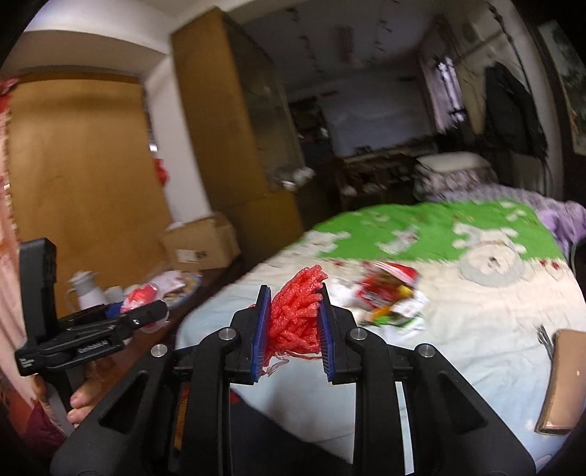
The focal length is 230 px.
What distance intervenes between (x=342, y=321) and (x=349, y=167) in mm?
1948

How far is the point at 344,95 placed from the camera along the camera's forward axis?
113.53 inches

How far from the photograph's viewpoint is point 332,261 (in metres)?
0.57

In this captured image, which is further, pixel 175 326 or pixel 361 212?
pixel 361 212

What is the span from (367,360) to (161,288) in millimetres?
960

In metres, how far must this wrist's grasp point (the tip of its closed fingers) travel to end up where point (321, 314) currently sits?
0.03

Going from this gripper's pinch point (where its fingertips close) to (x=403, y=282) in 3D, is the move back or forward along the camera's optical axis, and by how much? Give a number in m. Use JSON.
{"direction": "forward", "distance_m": 0.148}

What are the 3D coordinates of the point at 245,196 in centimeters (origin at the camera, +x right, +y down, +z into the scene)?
(-25.0, -19.4, 113.2)

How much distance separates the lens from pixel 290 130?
5.519 feet

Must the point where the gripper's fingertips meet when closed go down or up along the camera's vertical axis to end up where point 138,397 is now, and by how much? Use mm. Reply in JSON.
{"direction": "down", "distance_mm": 18}

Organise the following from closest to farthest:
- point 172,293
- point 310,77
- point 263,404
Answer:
1. point 263,404
2. point 172,293
3. point 310,77

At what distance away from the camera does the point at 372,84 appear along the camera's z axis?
2.70 metres

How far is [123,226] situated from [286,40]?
8.021 feet

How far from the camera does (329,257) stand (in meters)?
0.60

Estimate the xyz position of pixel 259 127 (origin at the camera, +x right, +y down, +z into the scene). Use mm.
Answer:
(-180, -550, 1074)

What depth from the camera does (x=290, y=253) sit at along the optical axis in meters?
0.70

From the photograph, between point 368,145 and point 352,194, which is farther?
point 368,145

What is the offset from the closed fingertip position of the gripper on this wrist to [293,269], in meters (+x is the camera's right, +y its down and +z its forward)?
(-0.001, 0.058, 0.463)

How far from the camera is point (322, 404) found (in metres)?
0.23

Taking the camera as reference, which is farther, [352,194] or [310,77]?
[310,77]

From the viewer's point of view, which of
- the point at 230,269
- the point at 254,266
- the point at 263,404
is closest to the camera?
the point at 263,404

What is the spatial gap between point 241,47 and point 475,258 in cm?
154.9

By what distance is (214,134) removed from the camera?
104.5cm

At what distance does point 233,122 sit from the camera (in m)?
1.00

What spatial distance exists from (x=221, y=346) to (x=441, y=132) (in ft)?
11.21

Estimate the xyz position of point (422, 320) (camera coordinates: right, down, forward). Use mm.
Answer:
(195, 132, 283)

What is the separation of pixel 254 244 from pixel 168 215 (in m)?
0.56
